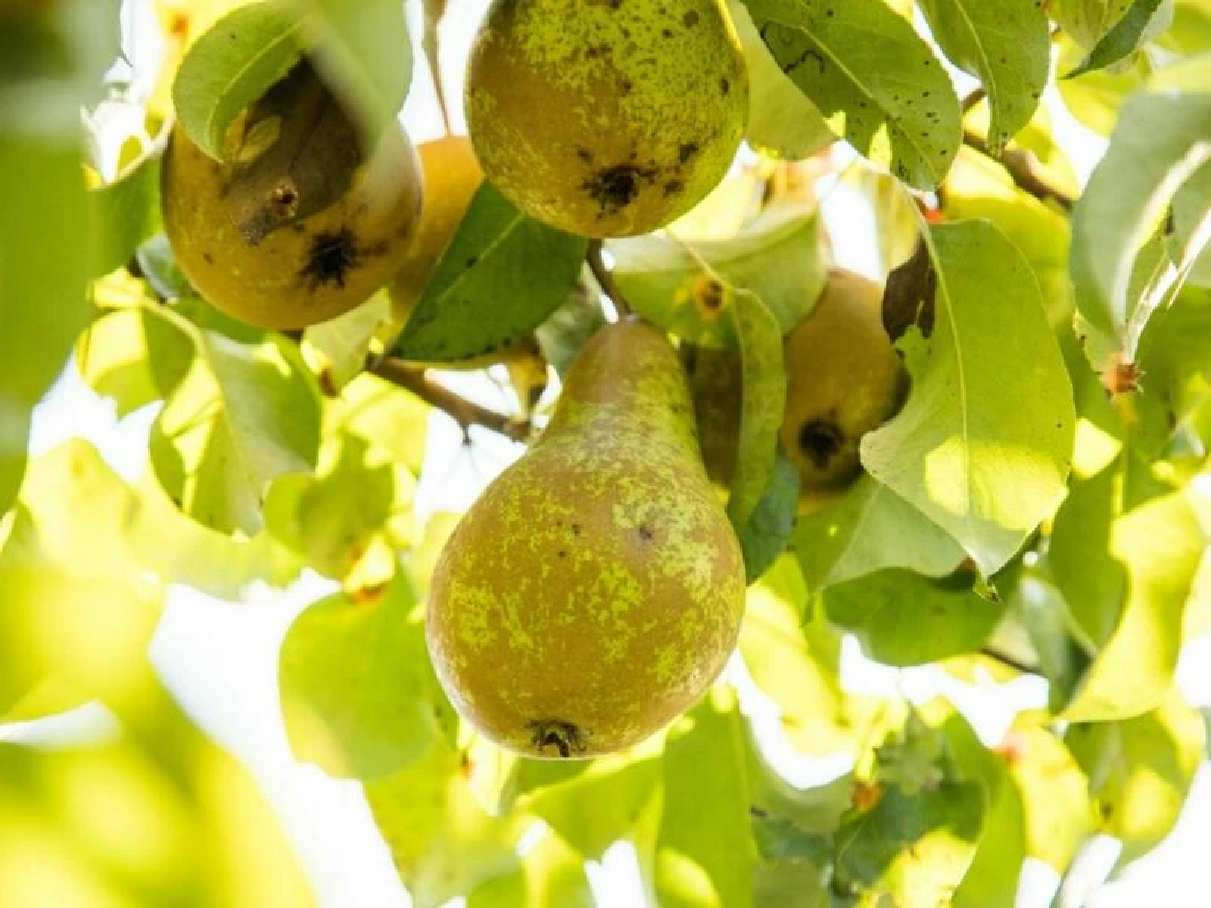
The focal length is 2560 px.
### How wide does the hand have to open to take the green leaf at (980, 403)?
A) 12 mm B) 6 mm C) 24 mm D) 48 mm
D

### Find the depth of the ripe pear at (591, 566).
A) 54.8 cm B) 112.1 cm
A

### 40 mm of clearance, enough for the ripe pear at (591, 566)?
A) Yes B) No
B

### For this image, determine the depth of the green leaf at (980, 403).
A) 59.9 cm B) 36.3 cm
A

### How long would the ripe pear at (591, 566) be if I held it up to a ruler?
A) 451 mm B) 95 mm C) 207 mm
B

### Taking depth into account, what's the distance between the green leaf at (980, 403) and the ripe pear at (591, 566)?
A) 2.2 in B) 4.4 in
B

